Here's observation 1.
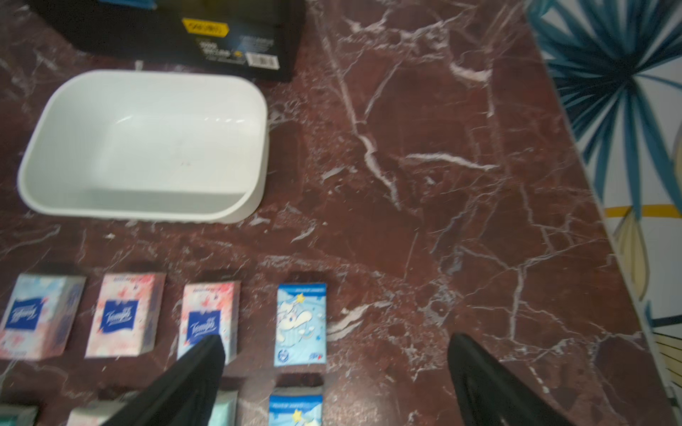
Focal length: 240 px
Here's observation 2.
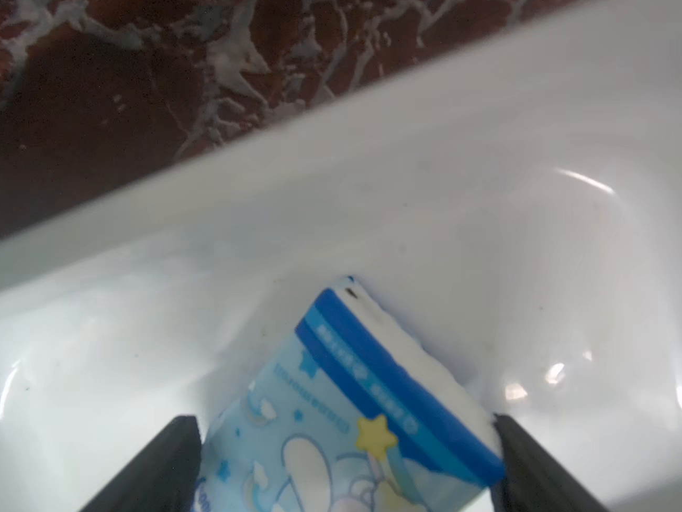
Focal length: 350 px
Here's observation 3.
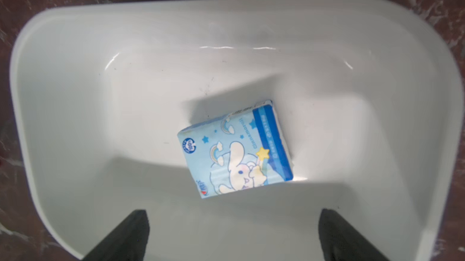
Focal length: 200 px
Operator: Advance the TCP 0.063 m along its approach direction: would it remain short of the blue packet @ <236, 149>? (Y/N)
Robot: N.
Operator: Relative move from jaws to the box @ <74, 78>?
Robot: Left 0.136 m, up 0.030 m, forward 0.100 m.
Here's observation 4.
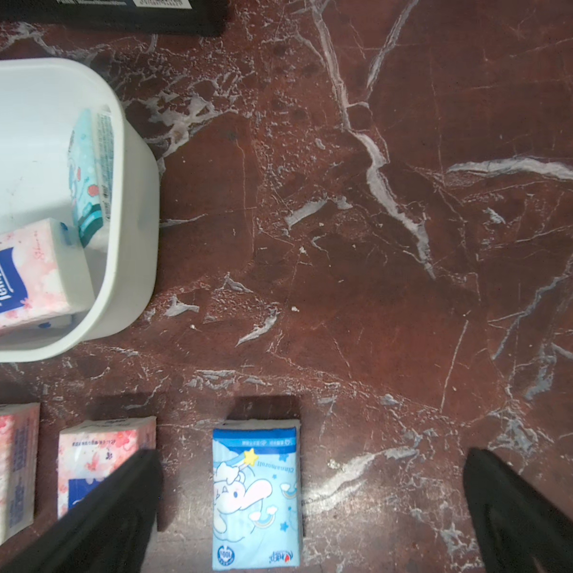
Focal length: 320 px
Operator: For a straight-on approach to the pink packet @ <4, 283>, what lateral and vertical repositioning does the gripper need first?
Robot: Left 0.177 m, up 0.005 m.
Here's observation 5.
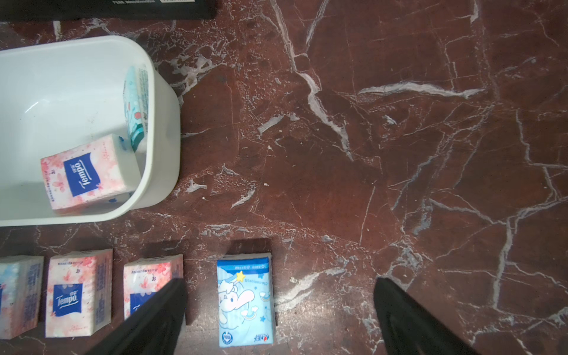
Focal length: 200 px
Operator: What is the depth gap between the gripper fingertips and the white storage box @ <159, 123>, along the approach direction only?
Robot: 0.124 m.
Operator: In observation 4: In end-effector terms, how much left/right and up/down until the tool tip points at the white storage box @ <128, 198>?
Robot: Left 0.107 m, up 0.045 m.
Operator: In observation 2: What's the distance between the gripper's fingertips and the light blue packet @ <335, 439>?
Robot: 0.014 m.
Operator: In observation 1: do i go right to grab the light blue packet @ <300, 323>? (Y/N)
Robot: N.
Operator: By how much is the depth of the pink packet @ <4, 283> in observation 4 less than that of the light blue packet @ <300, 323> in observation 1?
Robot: 0.065 m.
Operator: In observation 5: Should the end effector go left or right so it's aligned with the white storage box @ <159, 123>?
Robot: Left.
